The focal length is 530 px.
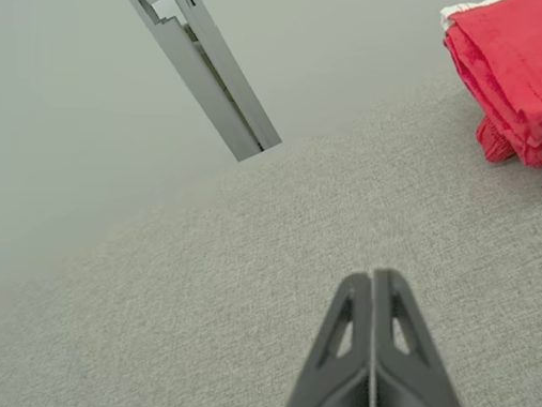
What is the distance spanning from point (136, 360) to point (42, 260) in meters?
0.273

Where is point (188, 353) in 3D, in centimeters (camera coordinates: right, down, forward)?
(-4.3, 8.1, 28.7)

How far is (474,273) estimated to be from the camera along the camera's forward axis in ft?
0.752

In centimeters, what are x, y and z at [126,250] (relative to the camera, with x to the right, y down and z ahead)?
(-11.3, 3.8, 44.3)

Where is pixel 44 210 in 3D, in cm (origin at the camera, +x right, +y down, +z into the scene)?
(-35.2, 1.3, 89.2)

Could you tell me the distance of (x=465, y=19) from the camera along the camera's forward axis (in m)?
0.304

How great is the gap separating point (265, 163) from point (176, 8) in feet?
1.194

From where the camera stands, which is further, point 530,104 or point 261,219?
point 261,219

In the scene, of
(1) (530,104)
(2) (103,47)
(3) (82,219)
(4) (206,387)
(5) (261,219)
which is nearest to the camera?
(1) (530,104)

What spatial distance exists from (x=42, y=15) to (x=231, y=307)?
589mm

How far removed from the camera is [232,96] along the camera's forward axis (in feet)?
2.587

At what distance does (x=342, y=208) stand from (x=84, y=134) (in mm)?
592

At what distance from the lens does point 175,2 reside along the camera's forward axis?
2.363 feet

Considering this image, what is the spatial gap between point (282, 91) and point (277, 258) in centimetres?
49.8

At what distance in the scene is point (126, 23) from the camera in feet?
2.411

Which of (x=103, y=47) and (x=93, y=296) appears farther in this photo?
(x=103, y=47)

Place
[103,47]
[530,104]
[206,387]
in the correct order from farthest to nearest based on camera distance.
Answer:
[103,47]
[206,387]
[530,104]

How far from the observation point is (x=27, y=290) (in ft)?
1.598

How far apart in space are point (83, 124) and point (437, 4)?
0.521 meters

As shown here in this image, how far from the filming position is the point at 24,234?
0.920 m

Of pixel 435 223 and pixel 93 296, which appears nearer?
pixel 435 223

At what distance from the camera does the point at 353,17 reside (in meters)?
0.711

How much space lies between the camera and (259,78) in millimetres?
766
